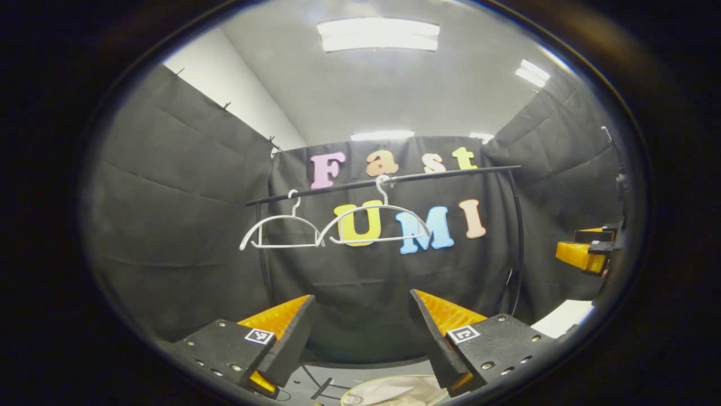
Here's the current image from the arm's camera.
Report the depth value at the black cloth back wall at pixel (360, 282). Use centimetres.
93.7 centimetres
Report the depth value at the black horizontal rail at pixel (450, 172). Use centimetres.
46.3 centimetres
Report the depth value at point (337, 71). Use centimetres.
142.9 centimetres
Report the depth value at point (284, 184). Use centimetres.
131.9 centimetres
Report the depth value at point (414, 189). Use centimetres.
113.3 centimetres
